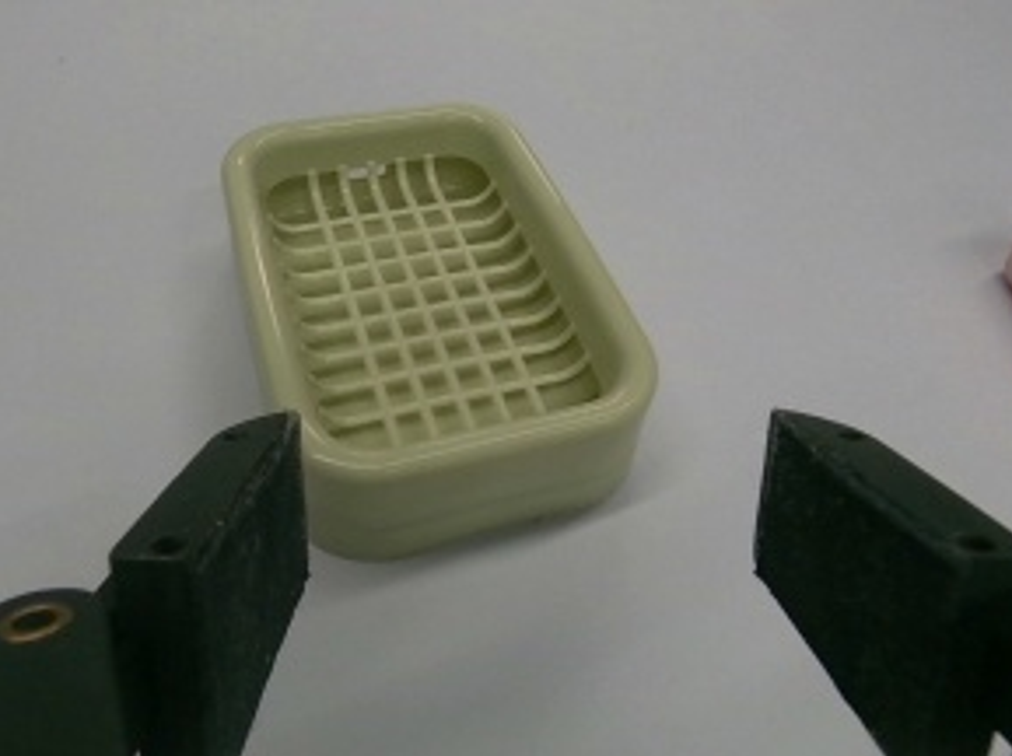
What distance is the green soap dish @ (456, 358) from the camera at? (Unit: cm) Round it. about 19cm
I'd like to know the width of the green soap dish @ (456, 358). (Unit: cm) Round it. about 8cm
